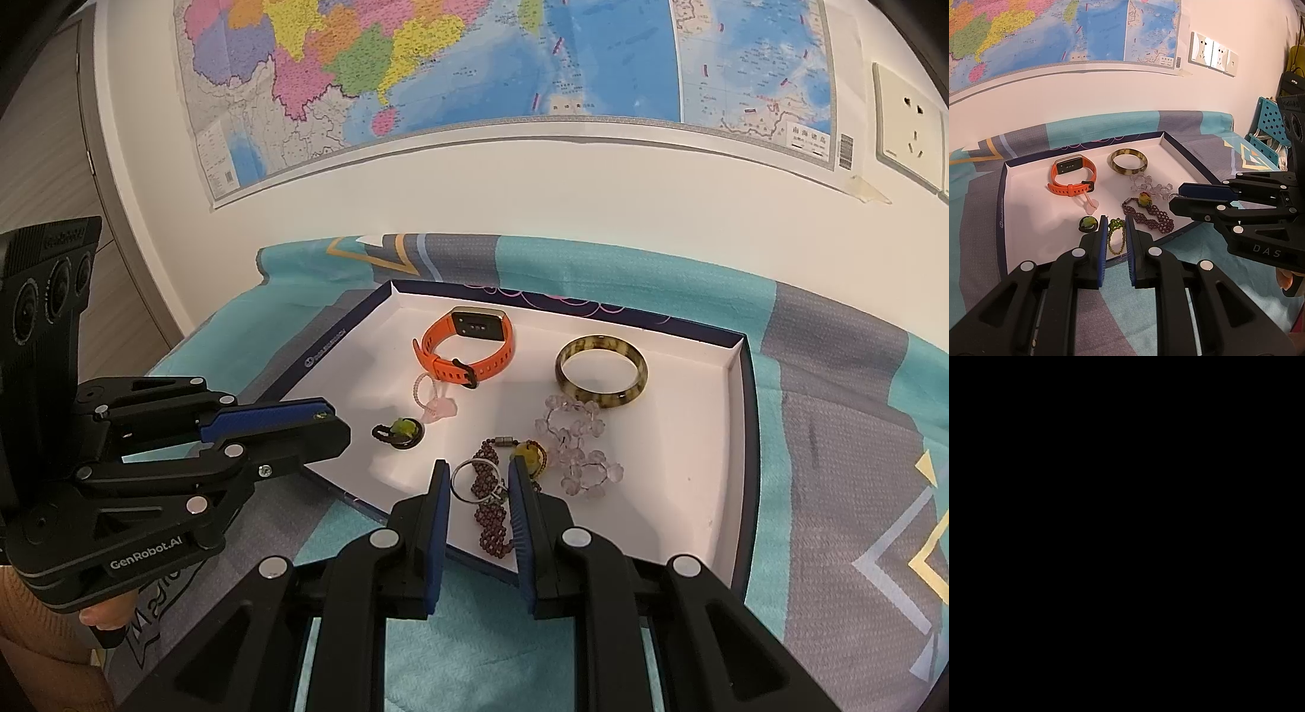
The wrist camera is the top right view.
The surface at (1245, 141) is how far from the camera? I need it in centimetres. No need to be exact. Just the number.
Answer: 44
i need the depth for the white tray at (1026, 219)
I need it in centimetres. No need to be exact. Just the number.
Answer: 18
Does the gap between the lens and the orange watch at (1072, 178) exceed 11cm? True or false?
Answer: true
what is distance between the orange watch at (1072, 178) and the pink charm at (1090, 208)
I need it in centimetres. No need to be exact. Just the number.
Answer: 6
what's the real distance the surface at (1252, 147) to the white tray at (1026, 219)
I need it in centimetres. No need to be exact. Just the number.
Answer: 60
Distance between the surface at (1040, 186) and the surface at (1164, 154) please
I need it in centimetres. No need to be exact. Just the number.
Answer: 23
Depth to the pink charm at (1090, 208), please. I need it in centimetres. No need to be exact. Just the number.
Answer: 20
